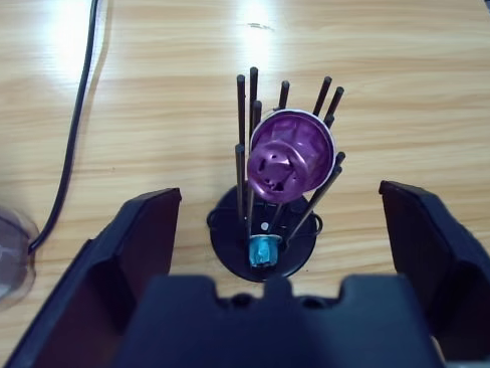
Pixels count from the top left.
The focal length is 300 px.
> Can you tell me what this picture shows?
A gripper is positioned over a wooden surface where a round black stand with thin upright rods holds a shiny purple capsule and a teal one.
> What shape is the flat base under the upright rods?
The base is roughly round, like a disc.
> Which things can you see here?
I can see a purple capsule, a teal capsule, a black stand with rods, a dark cable, part of a translucent object at the left edge, a wooden surface and the dark gripper.
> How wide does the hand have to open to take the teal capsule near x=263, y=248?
approx. 2.4cm
